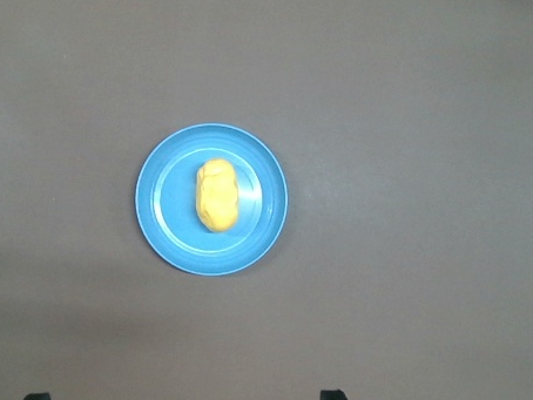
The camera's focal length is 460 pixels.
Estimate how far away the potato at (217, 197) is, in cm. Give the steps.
Real size ~ 9.1 cm
Opposite edges: (217, 158), (217, 231)
Size in pixels = 231 - 158 = 73 px
Distance = focal length * real size / size in pixels = 460 * 9.1 / 73 = 57.3 cm
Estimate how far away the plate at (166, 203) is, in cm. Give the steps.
Real size ~ 20.0 cm
Opposite edges: (148, 242), (275, 157)
Size in pixels = sqrt((275 - 148)**2 + (242 - 157)**2) = 153 px
Distance = focal length * real size / size in pixels = 460 * 20.0 / 153 = 60.1 cm
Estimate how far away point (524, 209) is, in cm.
63.1
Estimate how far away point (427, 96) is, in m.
0.619
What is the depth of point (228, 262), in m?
0.603
